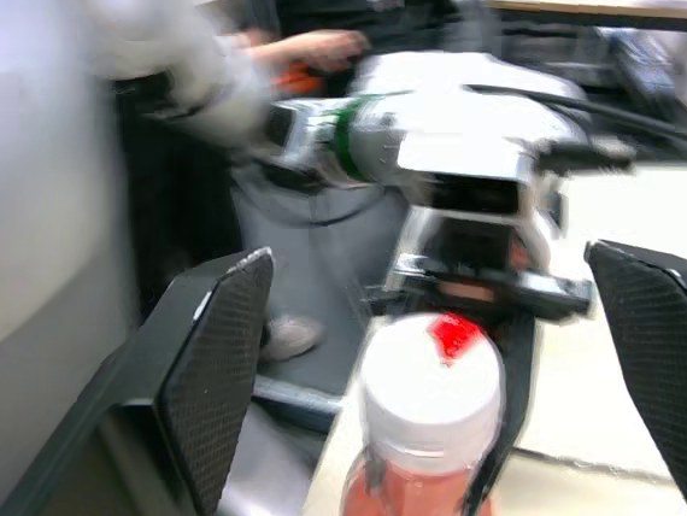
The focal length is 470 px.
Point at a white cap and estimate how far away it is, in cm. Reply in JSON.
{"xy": [432, 404], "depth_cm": 10.7}
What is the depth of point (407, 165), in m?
0.17
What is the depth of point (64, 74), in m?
0.21
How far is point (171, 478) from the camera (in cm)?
6.1
